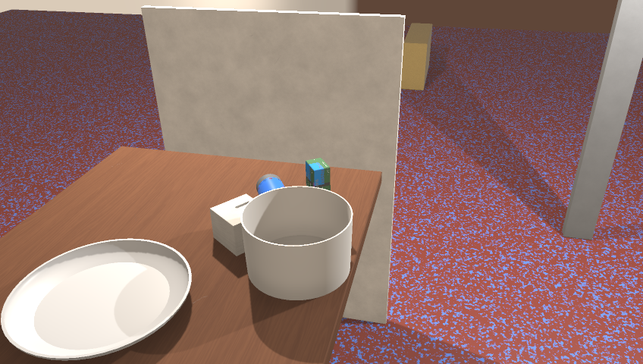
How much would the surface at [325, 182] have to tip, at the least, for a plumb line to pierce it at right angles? about 90 degrees
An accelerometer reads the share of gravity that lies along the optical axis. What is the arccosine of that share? about 61 degrees
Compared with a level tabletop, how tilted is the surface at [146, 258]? about 24 degrees
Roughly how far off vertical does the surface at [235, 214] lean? about 90 degrees
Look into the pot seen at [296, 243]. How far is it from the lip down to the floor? about 97 mm
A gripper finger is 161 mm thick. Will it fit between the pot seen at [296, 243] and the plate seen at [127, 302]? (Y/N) N
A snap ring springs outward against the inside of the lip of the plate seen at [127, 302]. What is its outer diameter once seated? about 254 mm
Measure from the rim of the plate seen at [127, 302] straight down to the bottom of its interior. about 22 mm
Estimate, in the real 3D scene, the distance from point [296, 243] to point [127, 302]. about 286 mm
